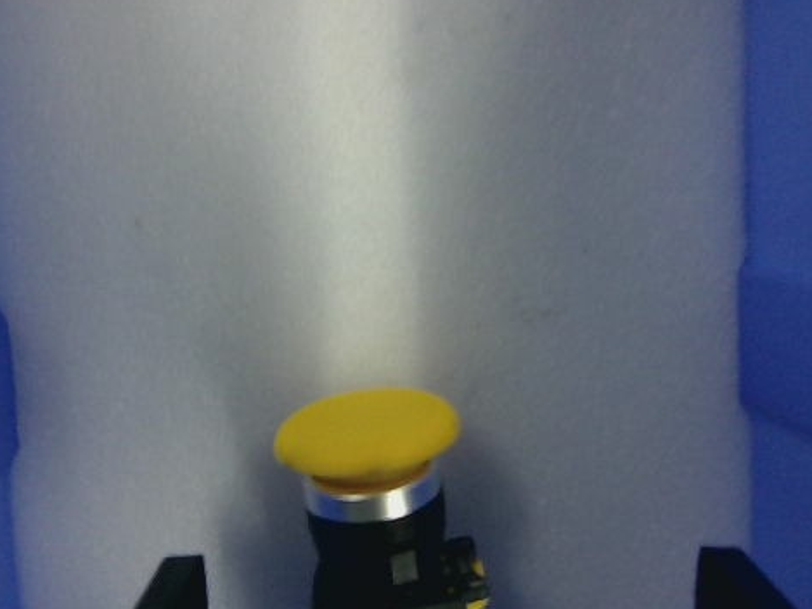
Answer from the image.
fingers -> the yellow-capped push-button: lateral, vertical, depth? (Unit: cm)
left 1.6 cm; up 2.4 cm; forward 0.8 cm

